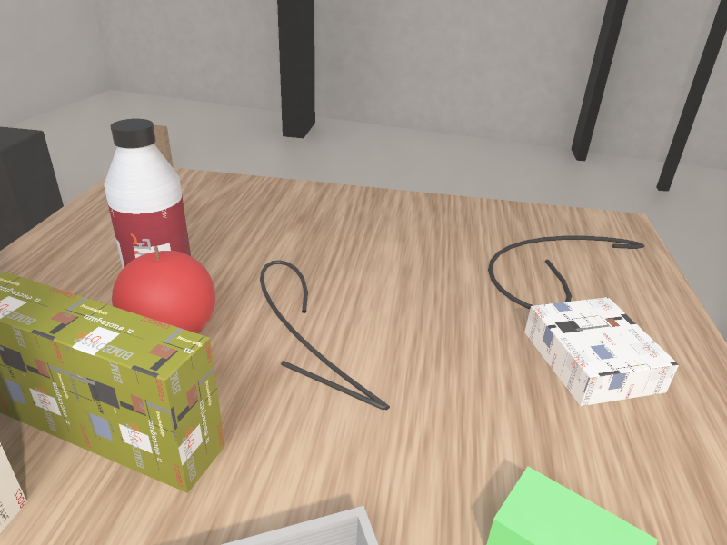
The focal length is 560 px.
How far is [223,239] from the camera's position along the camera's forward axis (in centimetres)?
57.5

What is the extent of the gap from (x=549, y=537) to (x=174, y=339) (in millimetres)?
218

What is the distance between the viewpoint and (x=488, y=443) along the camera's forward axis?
36.2 centimetres

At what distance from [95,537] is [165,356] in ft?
0.35

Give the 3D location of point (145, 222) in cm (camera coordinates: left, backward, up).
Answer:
(16.8, -43.0, 3.8)

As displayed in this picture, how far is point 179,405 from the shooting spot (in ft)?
0.96

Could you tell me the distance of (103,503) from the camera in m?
0.32

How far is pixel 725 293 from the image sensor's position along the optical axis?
2085 millimetres

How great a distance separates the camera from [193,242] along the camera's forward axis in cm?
56.8

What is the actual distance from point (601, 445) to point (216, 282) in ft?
1.11

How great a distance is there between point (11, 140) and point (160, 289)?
148.2 centimetres

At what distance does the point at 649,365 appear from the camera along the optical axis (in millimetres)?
390

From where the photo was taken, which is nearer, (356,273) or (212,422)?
(212,422)

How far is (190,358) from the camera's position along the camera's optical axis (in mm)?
291

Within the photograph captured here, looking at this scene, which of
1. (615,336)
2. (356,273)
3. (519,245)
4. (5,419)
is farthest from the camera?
(519,245)

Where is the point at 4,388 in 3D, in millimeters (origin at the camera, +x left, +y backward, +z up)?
(224, -347, -72)

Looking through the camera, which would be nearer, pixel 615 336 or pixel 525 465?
pixel 525 465
